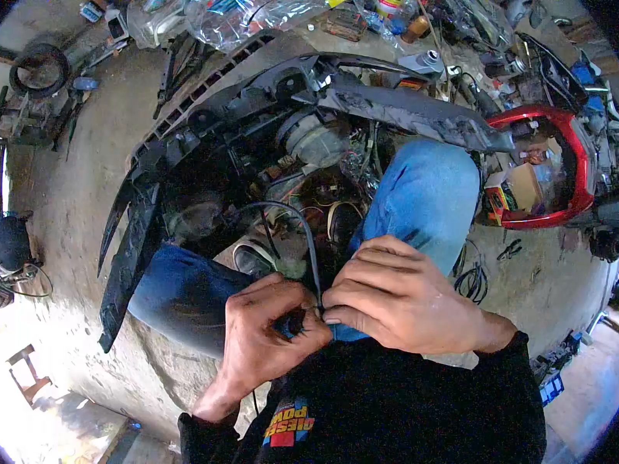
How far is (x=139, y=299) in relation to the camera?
237mm

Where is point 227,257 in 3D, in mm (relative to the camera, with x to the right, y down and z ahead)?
(-243, 77, 677)

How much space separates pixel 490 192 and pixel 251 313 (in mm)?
813

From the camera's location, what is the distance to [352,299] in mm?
180

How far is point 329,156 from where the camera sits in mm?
219

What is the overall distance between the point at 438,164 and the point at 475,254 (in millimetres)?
659

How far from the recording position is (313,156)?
21.9cm

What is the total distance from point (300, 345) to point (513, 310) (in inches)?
46.08

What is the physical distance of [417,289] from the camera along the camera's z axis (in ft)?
0.527

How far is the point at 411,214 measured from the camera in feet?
0.840

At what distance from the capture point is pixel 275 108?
184mm

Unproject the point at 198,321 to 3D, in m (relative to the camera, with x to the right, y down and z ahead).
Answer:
(-0.155, 0.127, 0.291)

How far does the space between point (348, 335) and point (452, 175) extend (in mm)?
203

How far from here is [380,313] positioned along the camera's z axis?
163 millimetres

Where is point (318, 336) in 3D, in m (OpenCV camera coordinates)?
(0.008, 0.089, 0.188)

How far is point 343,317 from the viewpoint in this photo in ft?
0.647
